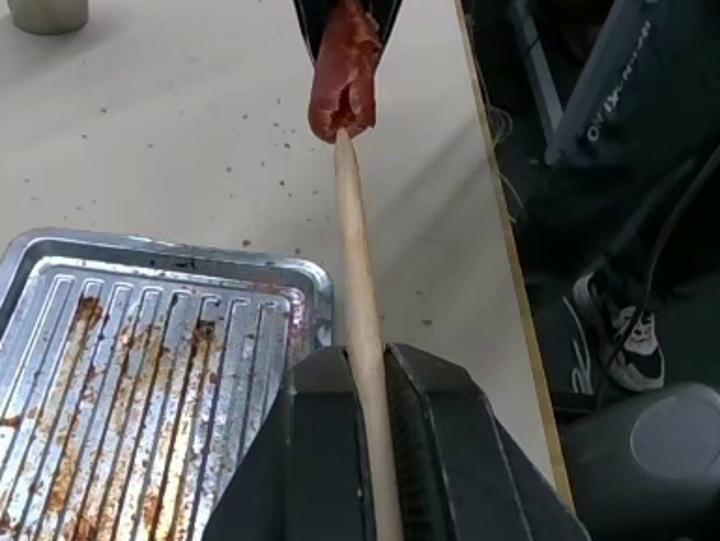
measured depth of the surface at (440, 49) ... 47.9 centimeters
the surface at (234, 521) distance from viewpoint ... 6.5 centimeters
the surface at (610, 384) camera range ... 126.9 centimeters
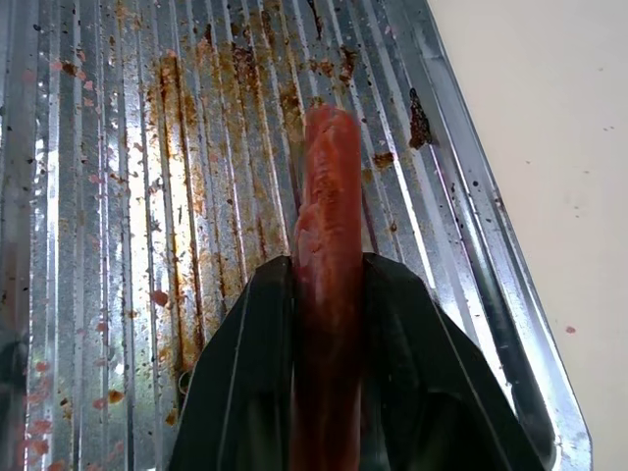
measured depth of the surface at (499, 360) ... 10.0 centimeters
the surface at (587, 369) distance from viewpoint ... 10.2 centimeters
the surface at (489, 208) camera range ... 11.6 centimeters
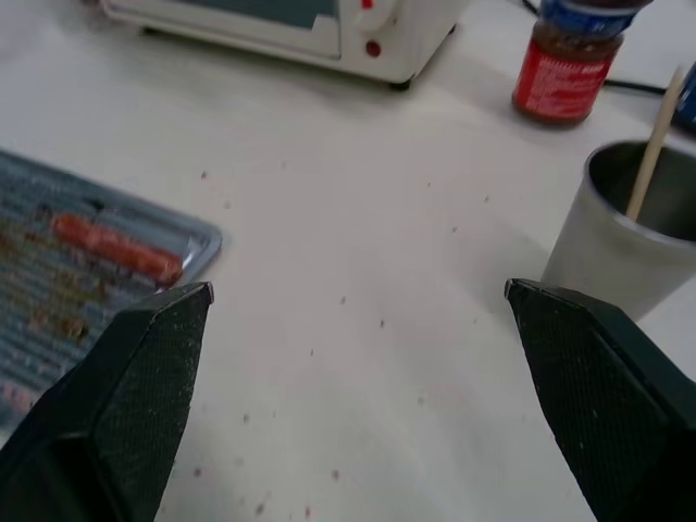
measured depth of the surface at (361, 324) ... 23.4 centimeters
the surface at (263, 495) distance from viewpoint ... 18.1 centimeters
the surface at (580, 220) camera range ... 18.2 centimeters
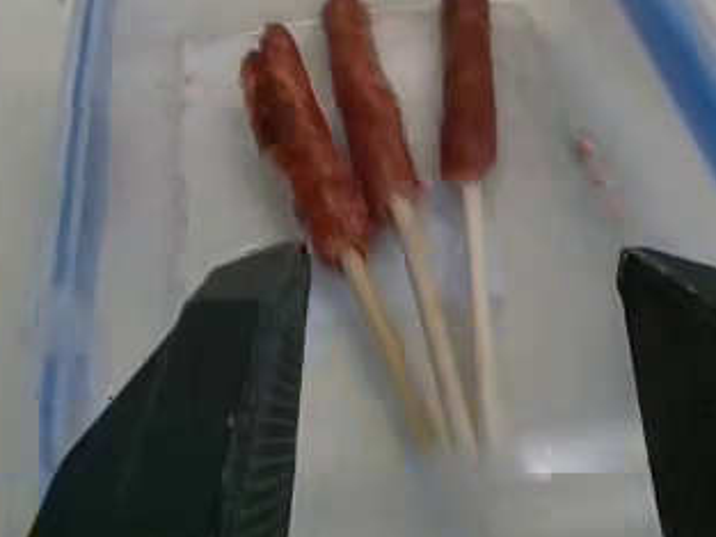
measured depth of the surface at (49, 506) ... 6.4 centimeters
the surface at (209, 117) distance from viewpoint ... 24.9 centimeters
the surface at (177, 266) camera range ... 21.8 centimeters
